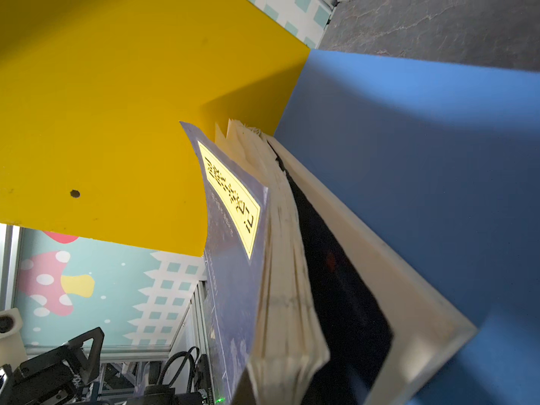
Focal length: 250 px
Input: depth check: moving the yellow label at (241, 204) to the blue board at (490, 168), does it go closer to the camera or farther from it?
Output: Closer
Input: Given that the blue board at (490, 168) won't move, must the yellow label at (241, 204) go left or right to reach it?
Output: Right
